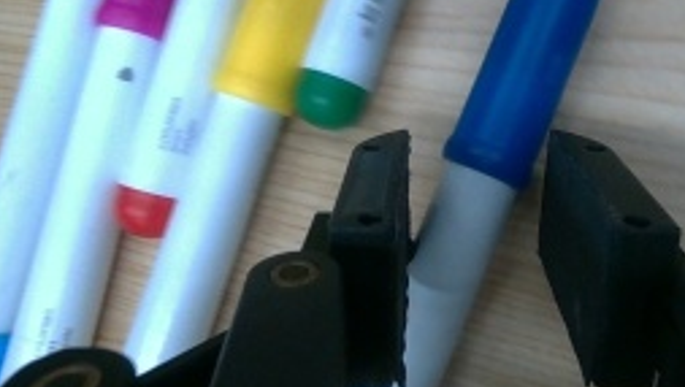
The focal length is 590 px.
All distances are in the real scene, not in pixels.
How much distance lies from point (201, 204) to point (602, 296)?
0.264 ft

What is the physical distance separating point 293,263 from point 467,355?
0.057 meters

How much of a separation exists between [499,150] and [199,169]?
0.060 meters

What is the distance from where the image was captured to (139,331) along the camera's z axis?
0.409 feet

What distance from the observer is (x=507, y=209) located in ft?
0.356

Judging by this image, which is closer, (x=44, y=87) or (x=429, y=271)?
(x=429, y=271)

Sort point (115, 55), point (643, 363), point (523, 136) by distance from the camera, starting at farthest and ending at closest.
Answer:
point (115, 55), point (523, 136), point (643, 363)

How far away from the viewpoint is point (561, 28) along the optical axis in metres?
0.103

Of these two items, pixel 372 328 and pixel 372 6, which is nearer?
pixel 372 328

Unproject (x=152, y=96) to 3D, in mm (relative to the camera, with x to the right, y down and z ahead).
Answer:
(-39, -21, 127)

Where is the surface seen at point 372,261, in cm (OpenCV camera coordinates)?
(0.4, 0.8, 7.3)

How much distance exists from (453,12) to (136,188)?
7.6 centimetres

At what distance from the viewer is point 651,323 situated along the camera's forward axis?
70 mm

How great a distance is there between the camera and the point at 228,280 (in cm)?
13.3

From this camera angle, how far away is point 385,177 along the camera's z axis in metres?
0.082

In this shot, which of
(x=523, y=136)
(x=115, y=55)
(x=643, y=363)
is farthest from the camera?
(x=115, y=55)

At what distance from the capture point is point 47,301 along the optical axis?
131 millimetres

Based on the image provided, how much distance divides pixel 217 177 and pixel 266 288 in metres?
0.057

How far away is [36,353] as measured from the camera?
0.131 meters

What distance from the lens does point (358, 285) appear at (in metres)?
0.075

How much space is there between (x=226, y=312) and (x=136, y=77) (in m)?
0.054

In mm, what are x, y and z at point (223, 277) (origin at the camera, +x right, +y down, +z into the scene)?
(-24, 17, 128)
